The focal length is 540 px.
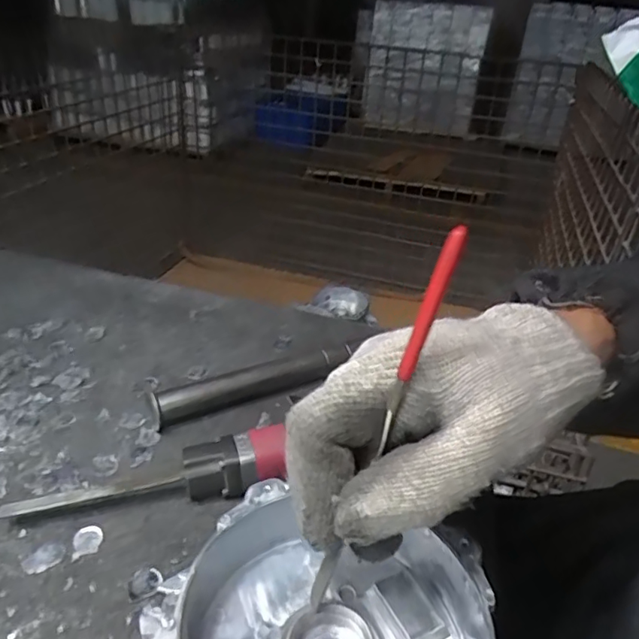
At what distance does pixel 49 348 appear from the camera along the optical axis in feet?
1.396

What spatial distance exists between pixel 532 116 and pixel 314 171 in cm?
76.2

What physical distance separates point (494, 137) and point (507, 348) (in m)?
1.465

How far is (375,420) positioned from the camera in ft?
0.725

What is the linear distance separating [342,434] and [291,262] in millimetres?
1768

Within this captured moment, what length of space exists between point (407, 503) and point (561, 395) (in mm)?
83

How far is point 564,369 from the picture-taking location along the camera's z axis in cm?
23.3

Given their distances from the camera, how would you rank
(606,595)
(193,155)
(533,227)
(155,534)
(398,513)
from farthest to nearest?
(193,155) → (533,227) → (606,595) → (155,534) → (398,513)

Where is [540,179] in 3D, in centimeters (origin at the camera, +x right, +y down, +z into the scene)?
(66.3, -42.0, 161.9)

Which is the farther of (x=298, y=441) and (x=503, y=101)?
(x=503, y=101)

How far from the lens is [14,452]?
0.335 m

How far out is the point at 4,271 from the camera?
0.514 meters

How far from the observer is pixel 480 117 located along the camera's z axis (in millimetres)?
1486

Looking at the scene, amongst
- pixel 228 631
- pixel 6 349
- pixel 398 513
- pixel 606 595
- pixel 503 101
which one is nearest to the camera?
pixel 398 513

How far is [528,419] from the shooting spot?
0.222m

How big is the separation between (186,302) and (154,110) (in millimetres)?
1378

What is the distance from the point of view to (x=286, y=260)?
1974 millimetres

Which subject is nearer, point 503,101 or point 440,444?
point 440,444

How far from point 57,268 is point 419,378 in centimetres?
44.5

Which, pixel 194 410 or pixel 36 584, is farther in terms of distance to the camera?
pixel 194 410

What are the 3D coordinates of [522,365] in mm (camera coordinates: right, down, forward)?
(85, 19, 227)

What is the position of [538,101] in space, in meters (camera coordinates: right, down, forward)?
(0.613, -0.609, 1.511)

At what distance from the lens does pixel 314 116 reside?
158.2 cm
